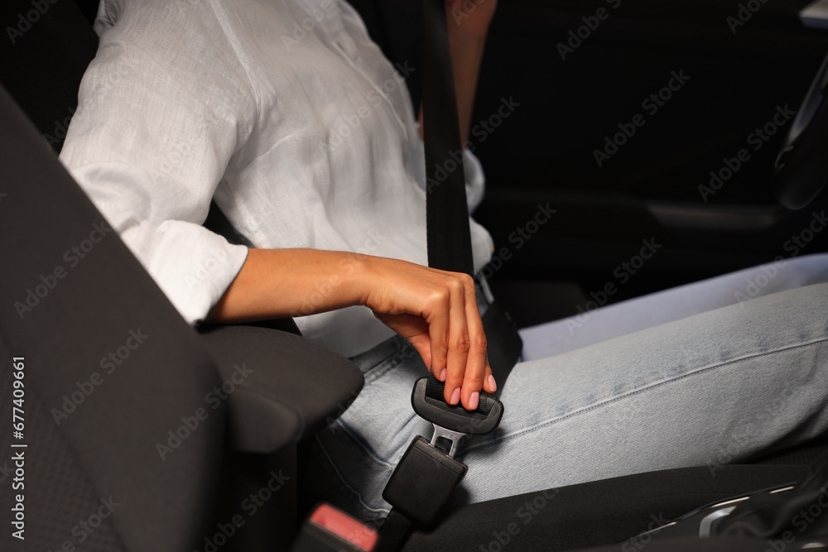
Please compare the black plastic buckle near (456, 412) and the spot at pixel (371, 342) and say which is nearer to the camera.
The black plastic buckle near (456, 412).
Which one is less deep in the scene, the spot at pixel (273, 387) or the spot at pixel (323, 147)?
The spot at pixel (273, 387).
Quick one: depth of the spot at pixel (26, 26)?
55 centimeters.
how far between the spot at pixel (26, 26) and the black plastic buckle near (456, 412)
42 centimeters.
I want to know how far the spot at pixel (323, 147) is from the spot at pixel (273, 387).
27 centimeters.
